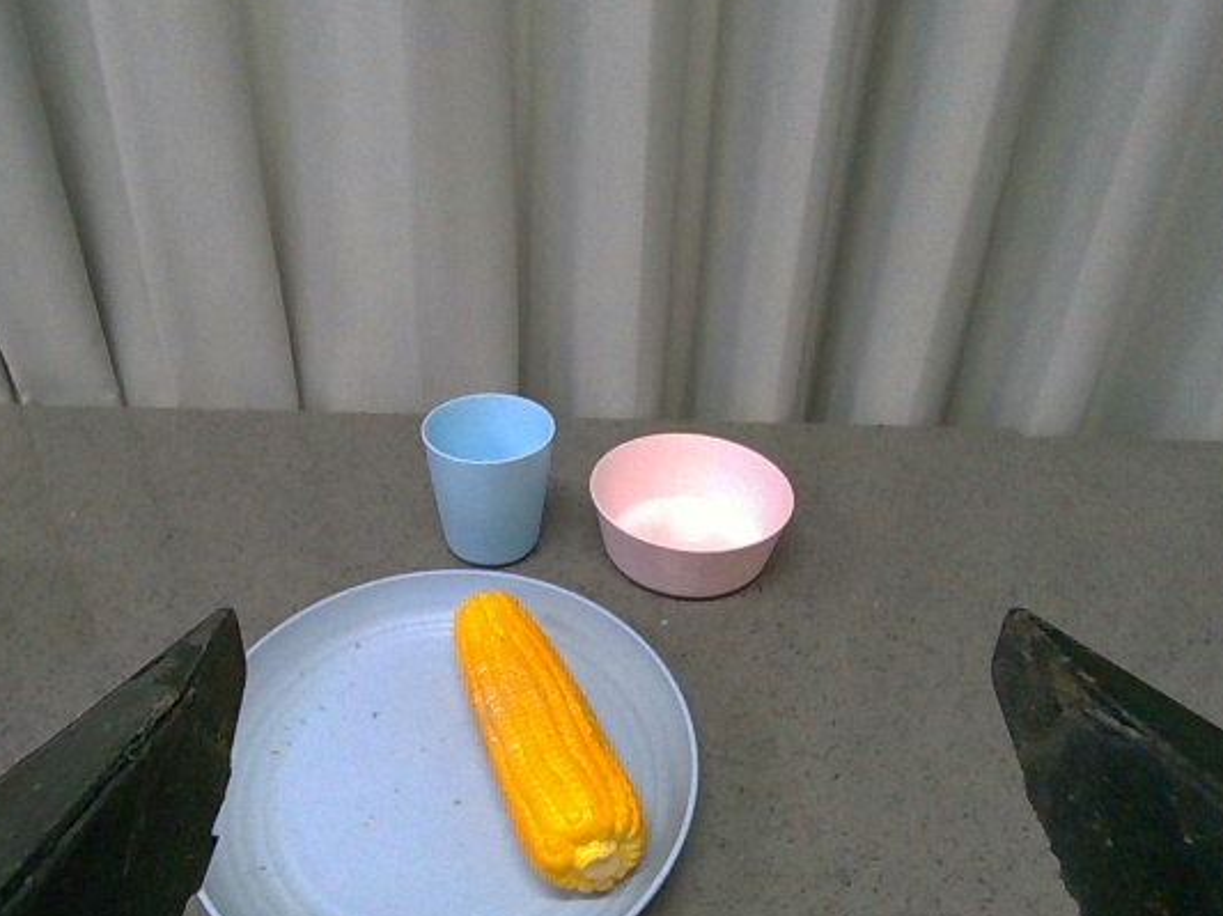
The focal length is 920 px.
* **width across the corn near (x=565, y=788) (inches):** 1.9
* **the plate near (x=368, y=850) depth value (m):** 0.384
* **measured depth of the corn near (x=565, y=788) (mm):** 358
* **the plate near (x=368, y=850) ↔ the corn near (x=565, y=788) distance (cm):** 9.4
